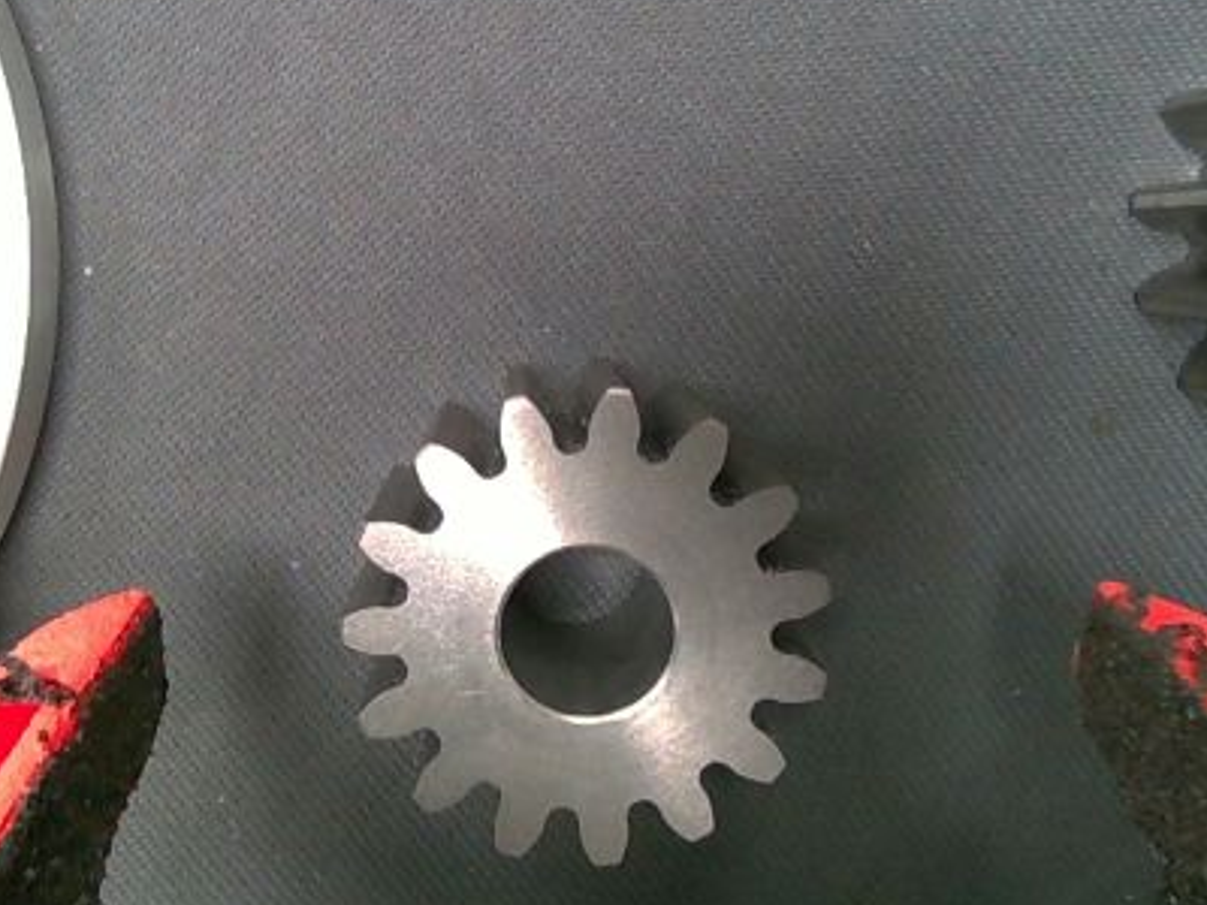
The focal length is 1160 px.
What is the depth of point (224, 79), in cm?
11.5
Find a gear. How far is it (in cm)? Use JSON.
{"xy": [605, 499], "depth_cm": 9.6}
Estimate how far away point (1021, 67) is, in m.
0.114
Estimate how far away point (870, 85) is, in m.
0.115
